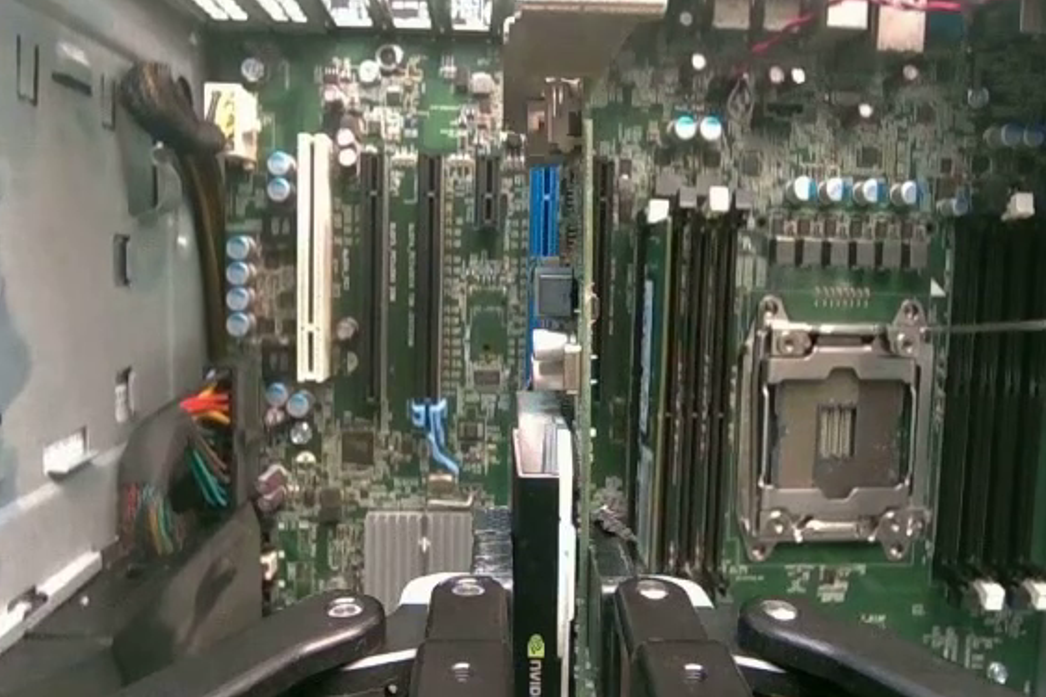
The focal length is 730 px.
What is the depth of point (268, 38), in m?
0.260
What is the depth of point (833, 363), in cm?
27.4
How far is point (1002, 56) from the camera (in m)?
0.276
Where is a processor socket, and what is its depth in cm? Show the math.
Position in the image: (835, 419)
Edges: (832, 542), (837, 324)
Size in the image = sqrt((837 - 832)**2 + (542 - 324)**2) = 218 px
Real size ~ 8.4 cm
Distance = focal length * real size / size in the image = 730 * 8.4 / 218 = 28.1 cm
